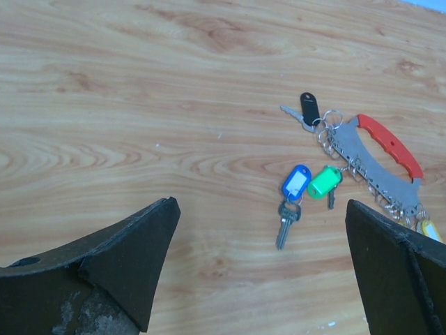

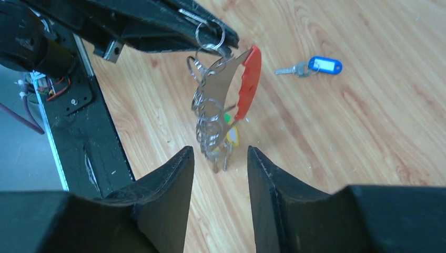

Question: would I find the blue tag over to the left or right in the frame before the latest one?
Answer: Right.

